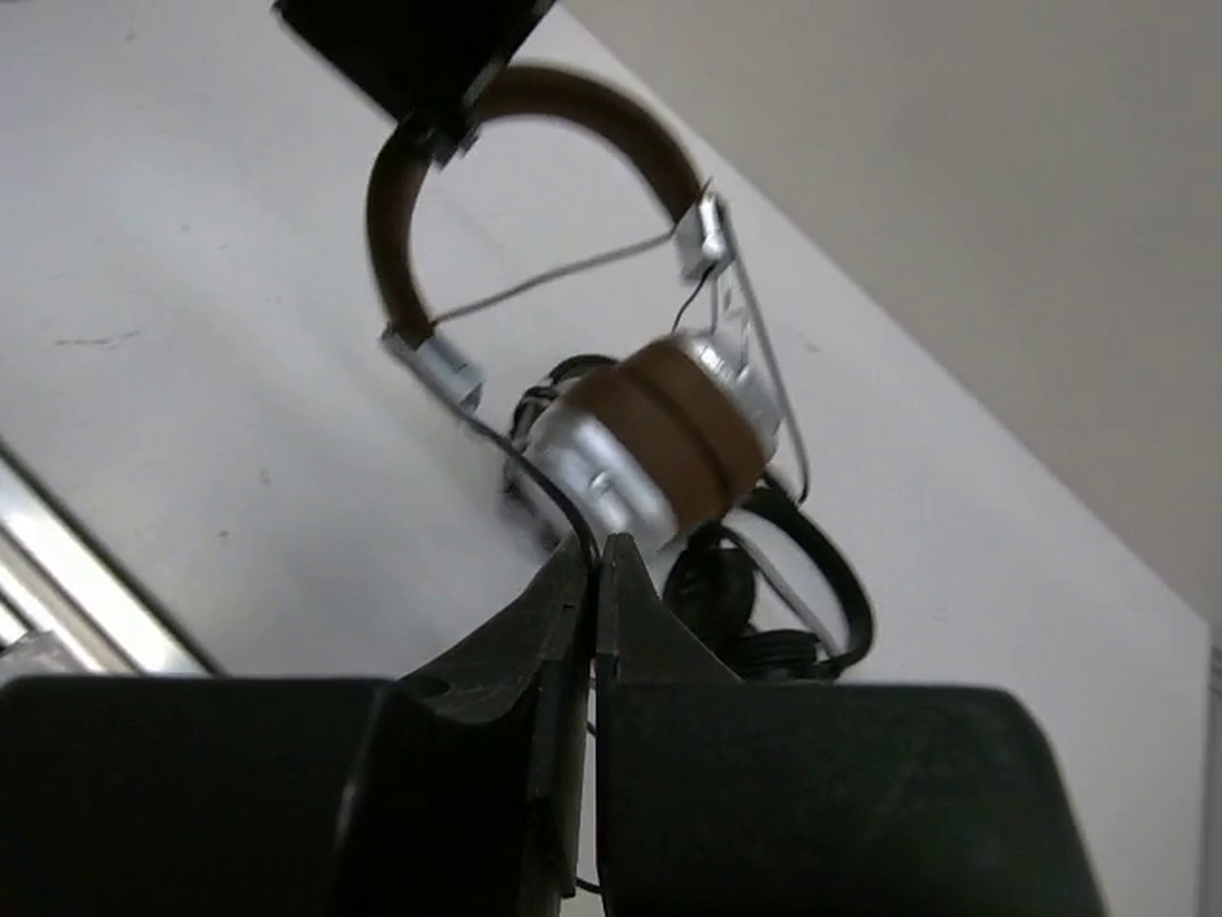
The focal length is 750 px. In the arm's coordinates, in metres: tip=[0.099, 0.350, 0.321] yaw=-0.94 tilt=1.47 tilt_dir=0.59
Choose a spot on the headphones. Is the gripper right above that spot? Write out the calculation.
Headphones: pixel (646, 444)
Spot straight below the gripper: (373, 792)
Gap right in the picture ~ 0.045 m
Gap up in the picture ~ 0.084 m
Picture right, in the arm's axes = (cos(yaw), sin(yaw)) = (cos(-0.94), sin(-0.94)) = (0.590, -0.808)
Picture up, in the arm's axes = (-sin(yaw), cos(yaw)) = (0.808, 0.590)
Move = gap right * picture right + gap up * picture up = 0.045 * (0.590, -0.808) + 0.084 * (0.808, 0.590) = (0.094, 0.013) m
Target = tip + move = (0.099, 0.350) + (0.094, 0.013) = (0.193, 0.363) m
Length of the move = sqrt(0.094**2 + 0.013**2) = 0.095 m
Lined up (within 0.02 m)? 0.095 >= 0.02, so no
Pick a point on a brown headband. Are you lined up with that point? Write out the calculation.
Brown headband: pixel (524, 90)
Spot straight below the gripper: (373, 792)
Gap right in the picture ~ -0.021 m (measured parallel to the ground, though from here the point appears right of the landing spot)
Gap up in the picture ~ 0.211 m
Picture right, in the arm's axes = (cos(yaw), sin(yaw)) = (cos(-0.94), sin(-0.94)) = (0.590, -0.808)
Picture up, in the arm's axes = (-sin(yaw), cos(yaw)) = (0.808, 0.590)
Move = gap right * picture right + gap up * picture up = -0.021 * (0.590, -0.808) + 0.211 * (0.808, 0.590) = (0.158, 0.141) m
Target = tip + move = (0.099, 0.350) + (0.158, 0.141) = (0.257, 0.491) m
Length of the move = sqrt(0.158**2 + 0.141**2) = 0.212 m
Lined up (within 0.02 m)? 0.212 >= 0.02, so no
